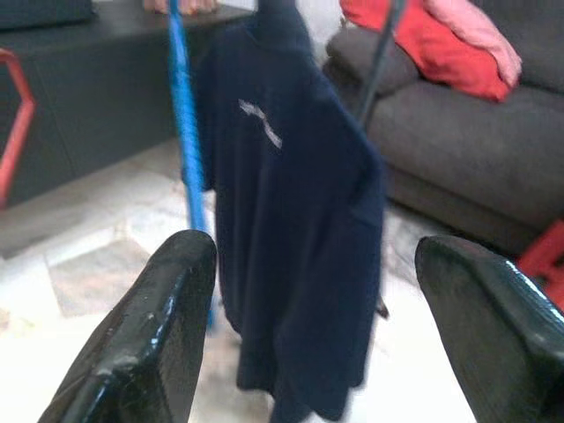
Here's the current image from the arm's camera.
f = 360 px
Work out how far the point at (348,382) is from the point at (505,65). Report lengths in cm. 101.1cm
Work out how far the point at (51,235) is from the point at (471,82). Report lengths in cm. 124.8cm
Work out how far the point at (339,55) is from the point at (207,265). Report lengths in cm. 107.7cm
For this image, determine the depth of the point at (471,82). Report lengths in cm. 97.9cm
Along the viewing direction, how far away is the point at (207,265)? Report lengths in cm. 8.9cm
